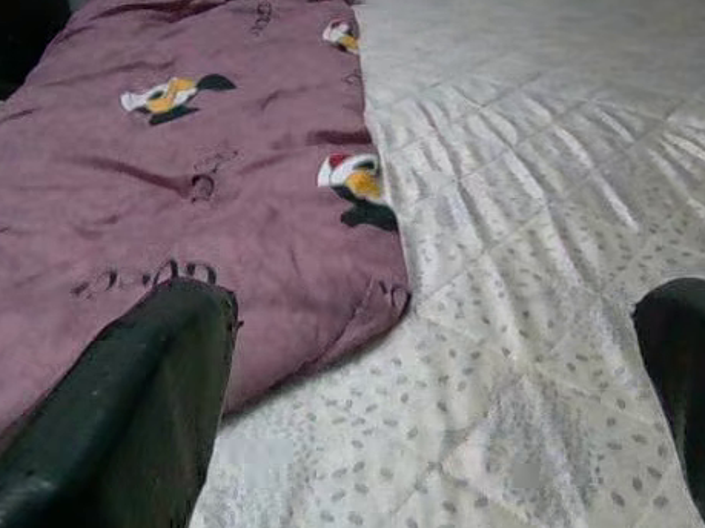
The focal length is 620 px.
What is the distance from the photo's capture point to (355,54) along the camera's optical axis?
95.1 centimetres

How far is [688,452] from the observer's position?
8.6 cm

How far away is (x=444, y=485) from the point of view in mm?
325

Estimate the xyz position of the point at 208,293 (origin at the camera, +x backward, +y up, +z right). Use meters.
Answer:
(-0.091, -0.004, -0.021)

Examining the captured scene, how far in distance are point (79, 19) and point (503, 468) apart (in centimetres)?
99.6

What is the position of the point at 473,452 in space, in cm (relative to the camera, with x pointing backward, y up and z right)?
(-34.2, -10.4, 6.7)

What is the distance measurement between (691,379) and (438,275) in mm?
397

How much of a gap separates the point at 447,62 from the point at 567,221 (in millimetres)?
464

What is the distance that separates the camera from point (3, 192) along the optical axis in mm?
587

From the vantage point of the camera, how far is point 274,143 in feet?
2.064

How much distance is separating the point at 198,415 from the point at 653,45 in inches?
43.30

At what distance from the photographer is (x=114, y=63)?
0.868 metres

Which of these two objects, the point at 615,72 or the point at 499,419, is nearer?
the point at 499,419

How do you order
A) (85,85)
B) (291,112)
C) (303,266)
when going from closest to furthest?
(303,266)
(291,112)
(85,85)

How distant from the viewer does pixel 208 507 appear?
0.318m

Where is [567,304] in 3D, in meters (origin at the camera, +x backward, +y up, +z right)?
(-0.446, -0.030, 0.157)

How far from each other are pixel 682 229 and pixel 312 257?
0.334 meters

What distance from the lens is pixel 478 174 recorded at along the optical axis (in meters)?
0.621

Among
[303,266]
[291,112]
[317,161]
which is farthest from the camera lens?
[291,112]

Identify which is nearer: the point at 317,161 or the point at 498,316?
the point at 498,316

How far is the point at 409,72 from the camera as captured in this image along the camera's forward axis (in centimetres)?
88.2

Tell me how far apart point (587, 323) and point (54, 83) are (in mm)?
732
